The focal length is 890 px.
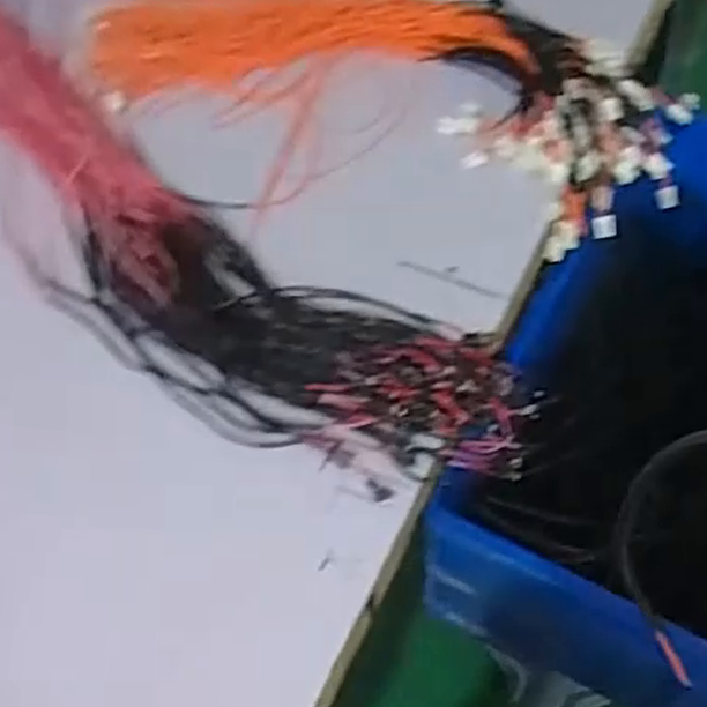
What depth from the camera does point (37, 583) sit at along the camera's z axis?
2.183 feet

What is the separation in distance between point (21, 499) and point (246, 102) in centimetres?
43.9

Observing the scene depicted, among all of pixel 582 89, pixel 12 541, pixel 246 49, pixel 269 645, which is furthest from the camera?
pixel 246 49

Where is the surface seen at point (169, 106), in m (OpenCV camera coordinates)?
(-0.177, -0.237, 0.890)

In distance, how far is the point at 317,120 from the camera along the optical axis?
0.88 m

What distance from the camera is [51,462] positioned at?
0.69m

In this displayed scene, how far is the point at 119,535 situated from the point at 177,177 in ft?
1.10

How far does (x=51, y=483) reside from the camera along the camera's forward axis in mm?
686

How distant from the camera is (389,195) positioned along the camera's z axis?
0.83 meters

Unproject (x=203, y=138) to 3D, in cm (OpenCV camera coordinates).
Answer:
(-14.1, -20.3, 86.9)

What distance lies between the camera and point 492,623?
884 mm

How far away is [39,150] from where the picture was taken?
864mm

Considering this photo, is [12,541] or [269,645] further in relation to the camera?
[269,645]

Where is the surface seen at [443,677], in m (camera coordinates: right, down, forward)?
(0.128, 0.463, 1.235)

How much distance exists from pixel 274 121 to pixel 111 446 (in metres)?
0.36

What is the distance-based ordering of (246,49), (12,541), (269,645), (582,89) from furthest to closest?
(246,49) → (582,89) → (269,645) → (12,541)

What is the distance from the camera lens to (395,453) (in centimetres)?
67.3

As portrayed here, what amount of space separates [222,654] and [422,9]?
2.126ft

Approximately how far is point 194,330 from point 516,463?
0.28 metres

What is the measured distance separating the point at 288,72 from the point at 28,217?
0.942 feet

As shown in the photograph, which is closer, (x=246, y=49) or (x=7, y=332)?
(x=7, y=332)

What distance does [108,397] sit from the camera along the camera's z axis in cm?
71.8

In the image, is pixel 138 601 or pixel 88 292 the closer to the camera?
pixel 138 601
